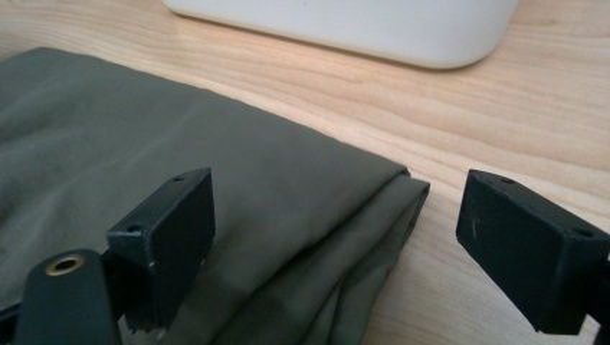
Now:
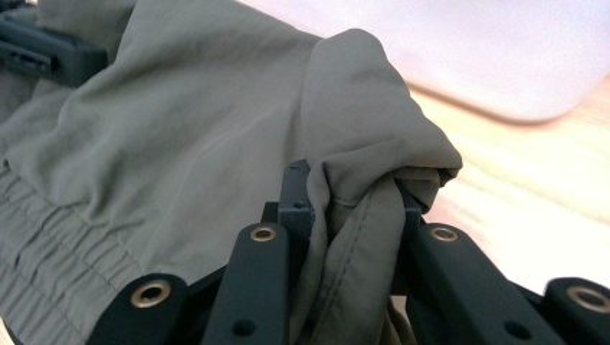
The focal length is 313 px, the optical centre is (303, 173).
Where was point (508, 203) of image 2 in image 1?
[436, 147]
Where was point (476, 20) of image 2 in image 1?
out of view
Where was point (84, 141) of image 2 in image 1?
out of view
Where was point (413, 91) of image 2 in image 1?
[338, 55]
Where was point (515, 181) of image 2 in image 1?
[442, 126]
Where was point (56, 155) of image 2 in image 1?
out of view
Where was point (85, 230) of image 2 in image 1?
out of view
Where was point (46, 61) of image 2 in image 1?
out of view
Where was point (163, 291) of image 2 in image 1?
on the gripper
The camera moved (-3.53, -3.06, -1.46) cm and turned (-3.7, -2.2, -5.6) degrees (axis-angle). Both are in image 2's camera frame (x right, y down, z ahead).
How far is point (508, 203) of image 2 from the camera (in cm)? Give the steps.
Same point in image 1: (436, 147)
Lens distortion: small
Corrected for the turn = (436, 147) rotated by (3.7, 2.2, 5.6) degrees = (454, 140)
Parallax in y = 140 - 203 = -63 px
Pixels from centre = 140 - 173 = -33 px
Depth = (focal length * move down - pixels from centre * move ahead) / parallax = (313 * (-3.06) - (-33) * (-1.46)) / (-63) = (-957.78 - 48.18) / (-63) = -1005.96 / (-63) = 16.0 cm
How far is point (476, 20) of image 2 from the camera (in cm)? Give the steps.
Same point in image 1: out of view, so can't triangulate
Estimated depth ≈ 23.4 cm
